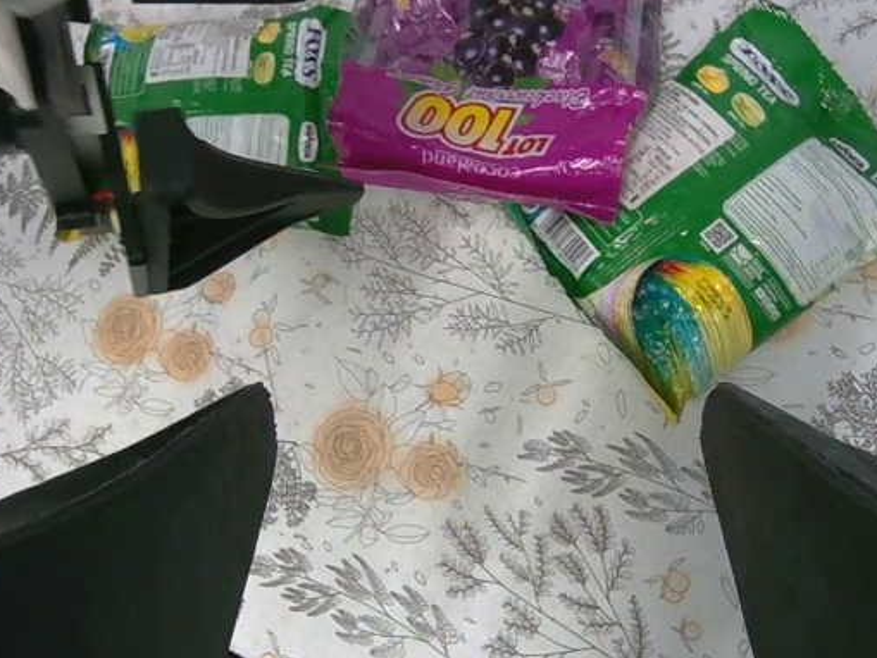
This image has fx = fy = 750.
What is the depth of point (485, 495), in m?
0.34
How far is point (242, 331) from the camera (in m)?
0.39
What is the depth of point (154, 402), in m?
0.39
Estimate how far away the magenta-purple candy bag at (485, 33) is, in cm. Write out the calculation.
True size ≈ 14.6 cm
Edges: (358, 14), (659, 61)
Apparent size = sqrt((659 - 358)^2 + (61 - 14)^2) = 305 px
Depth = focal length * true size / apparent size = 750 * 14.6 / 305 = 35.9 cm
